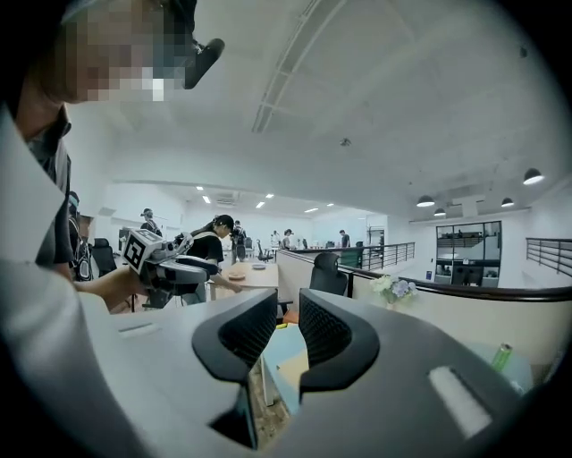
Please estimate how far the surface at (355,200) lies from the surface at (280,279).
2.74 m.
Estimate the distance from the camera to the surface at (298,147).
2.70 m.
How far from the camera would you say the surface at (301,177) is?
2.76 m.
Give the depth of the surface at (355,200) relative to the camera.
3.37 m.
